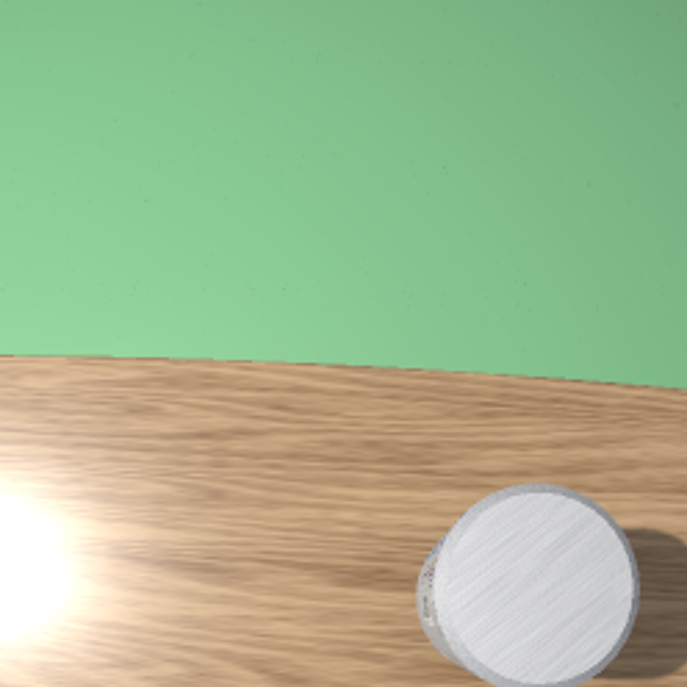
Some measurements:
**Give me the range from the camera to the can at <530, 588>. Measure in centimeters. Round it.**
The camera sees the can at <530, 588> at a depth of 23 centimeters.

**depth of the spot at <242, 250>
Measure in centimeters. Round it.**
The camera's distance to the spot at <242, 250> comes out to 126 centimeters.

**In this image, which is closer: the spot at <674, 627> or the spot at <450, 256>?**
Of the two, the spot at <674, 627> and the spot at <450, 256>, the one nearest the camera is the spot at <674, 627>.

